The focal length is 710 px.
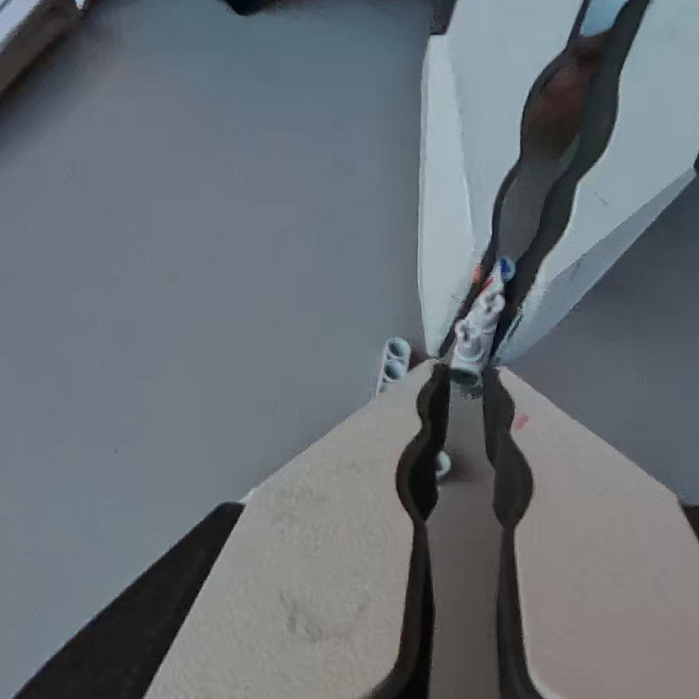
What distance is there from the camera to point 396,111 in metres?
0.272

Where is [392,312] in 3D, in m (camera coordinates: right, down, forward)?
(0.015, -0.010, 0.220)

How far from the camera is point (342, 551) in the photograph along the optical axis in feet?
0.285

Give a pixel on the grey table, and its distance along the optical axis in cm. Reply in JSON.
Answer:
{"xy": [173, 280], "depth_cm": 20.5}

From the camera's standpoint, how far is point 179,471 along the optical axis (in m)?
0.175

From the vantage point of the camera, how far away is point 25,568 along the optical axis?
0.509 feet

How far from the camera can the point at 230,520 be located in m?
0.095

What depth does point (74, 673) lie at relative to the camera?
0.245 ft

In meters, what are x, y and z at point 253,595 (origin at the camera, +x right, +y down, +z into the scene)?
(-0.010, 0.029, 0.082)

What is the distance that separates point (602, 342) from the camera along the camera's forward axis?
0.237 metres

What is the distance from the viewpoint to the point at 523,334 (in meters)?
0.154
